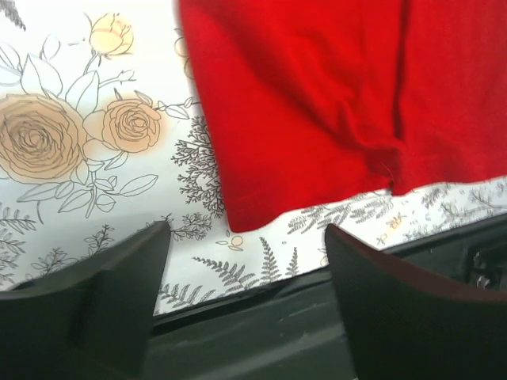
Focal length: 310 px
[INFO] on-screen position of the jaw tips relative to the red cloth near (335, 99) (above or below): below
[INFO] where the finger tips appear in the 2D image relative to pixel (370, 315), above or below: above
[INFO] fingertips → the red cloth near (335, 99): 8.8 cm
